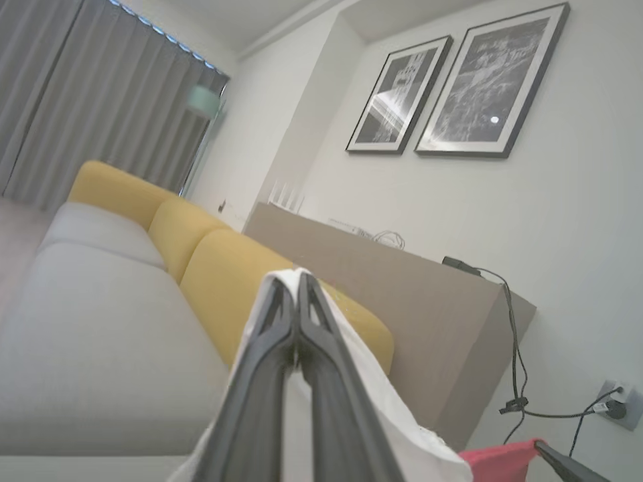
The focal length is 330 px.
> Who's farther from the camera here, point (193, 142) or point (13, 102)? Return JSON.
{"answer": "point (193, 142)"}
> Who's farther from the camera here, point (641, 94) or point (6, 203)? Return JSON.
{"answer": "point (6, 203)"}
> Who's farther from the camera here, point (8, 125) or point (547, 358)? Return JSON.
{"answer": "point (8, 125)"}
